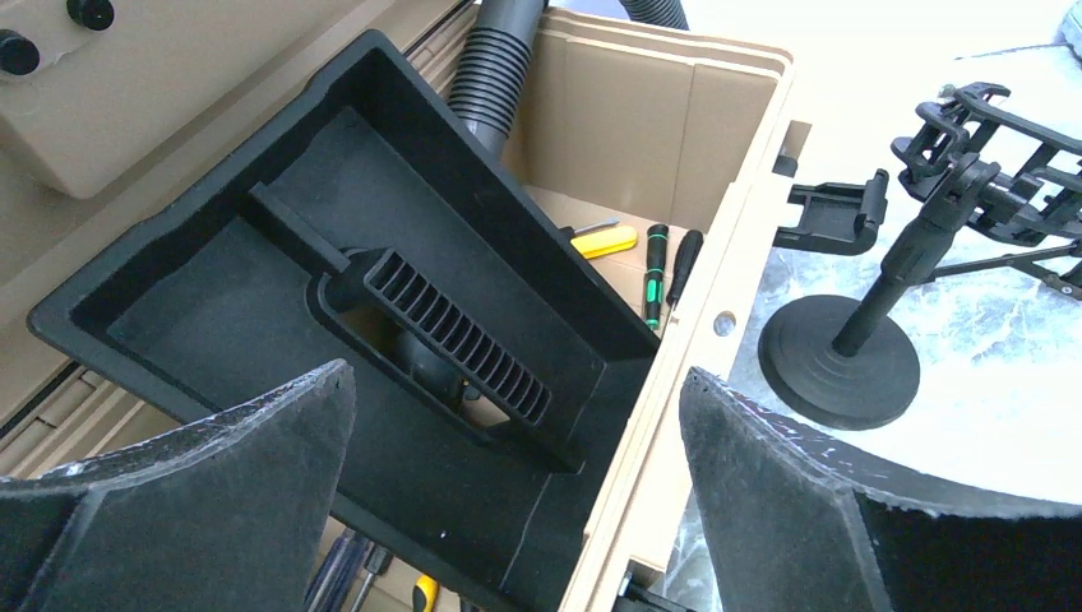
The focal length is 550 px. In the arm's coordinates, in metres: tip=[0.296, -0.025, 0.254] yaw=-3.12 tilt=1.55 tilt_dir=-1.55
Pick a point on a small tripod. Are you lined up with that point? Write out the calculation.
Small tripod: at (840, 364)
Going straight down, the gripper lands at: (554, 572)
Error right in the image ≈ 0.206 m
Error up in the image ≈ 0.134 m
Image right, in the arm's axes = (cos(yaw), sin(yaw)) = (cos(-3.12), sin(-3.12)) = (-1.000, -0.022)
Image up, in the arm's axes = (-sin(yaw), cos(yaw)) = (0.022, -1.000)
Move = error right × image right + error up × image up = 0.206 × (-1.000, -0.022) + 0.134 × (0.022, -1.000) = (-0.203, -0.139) m
Goal = tip + move = (0.296, -0.025) + (-0.203, -0.139) = (0.093, -0.164) m
Distance to move = √((-0.203)² + (-0.139)²) = 0.246 m
Lined up (within 0.02 m)? 0.246 ≥ 0.02, so no
